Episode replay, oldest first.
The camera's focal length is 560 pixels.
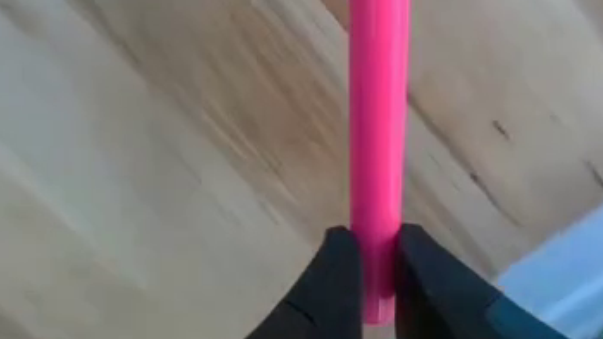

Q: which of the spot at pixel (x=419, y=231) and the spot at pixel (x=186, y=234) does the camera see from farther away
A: spot at pixel (x=186, y=234)
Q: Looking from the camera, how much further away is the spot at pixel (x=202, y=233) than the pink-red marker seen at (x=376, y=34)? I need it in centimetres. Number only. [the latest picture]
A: 6.3
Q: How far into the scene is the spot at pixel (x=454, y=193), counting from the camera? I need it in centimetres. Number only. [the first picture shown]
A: 14.7
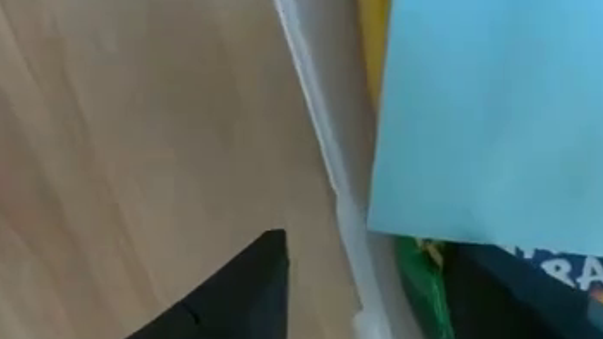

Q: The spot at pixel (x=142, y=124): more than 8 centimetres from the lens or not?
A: yes
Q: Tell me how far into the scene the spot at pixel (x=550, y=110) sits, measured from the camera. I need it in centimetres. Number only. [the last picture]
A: 8.7
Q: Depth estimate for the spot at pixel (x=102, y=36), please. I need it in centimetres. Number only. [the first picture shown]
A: 13.2
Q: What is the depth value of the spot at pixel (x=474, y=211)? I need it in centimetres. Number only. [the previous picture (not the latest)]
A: 14.8
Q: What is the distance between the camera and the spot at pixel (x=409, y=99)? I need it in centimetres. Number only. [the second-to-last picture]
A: 13.8
